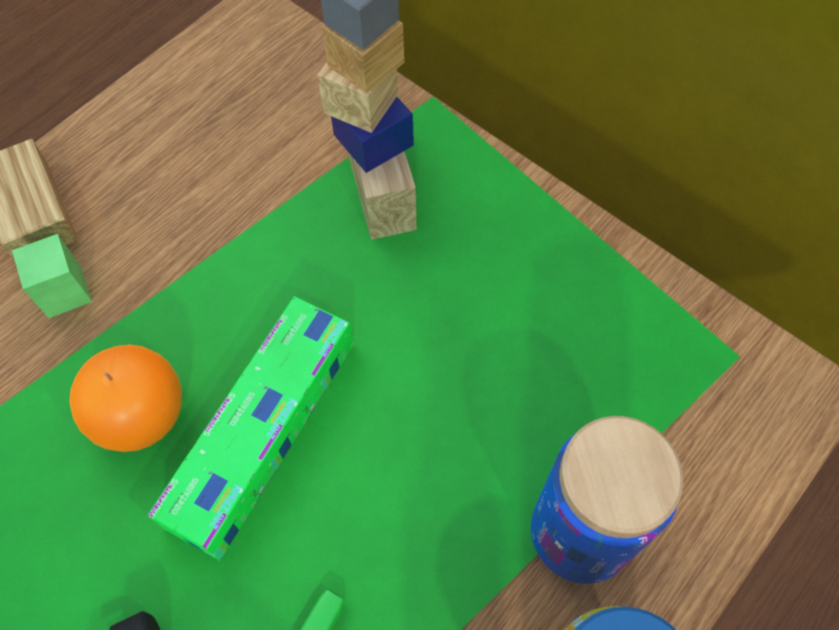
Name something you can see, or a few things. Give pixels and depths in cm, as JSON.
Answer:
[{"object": "jar", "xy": [605, 499], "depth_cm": 43.7}]

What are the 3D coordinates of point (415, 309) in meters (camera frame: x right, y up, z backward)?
(-0.003, 0.004, -0.645)

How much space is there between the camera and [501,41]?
90.9 centimetres

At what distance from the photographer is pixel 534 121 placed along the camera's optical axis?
96.8 cm

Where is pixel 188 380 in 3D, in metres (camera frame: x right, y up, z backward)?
(-0.168, -0.047, -0.621)

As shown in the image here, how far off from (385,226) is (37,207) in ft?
0.873

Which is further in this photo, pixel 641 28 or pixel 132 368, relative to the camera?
pixel 641 28

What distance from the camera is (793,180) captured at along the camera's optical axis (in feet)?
2.509

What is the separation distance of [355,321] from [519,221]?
0.508ft

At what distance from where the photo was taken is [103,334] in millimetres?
638

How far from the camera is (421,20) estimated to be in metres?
0.980

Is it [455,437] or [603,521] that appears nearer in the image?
[603,521]

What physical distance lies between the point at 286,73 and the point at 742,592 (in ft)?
3.232

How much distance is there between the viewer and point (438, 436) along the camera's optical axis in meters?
0.599

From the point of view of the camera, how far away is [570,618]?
0.545 metres

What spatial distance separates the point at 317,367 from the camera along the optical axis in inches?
22.97

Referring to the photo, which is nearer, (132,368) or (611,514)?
(611,514)

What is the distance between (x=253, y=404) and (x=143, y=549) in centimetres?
11.9
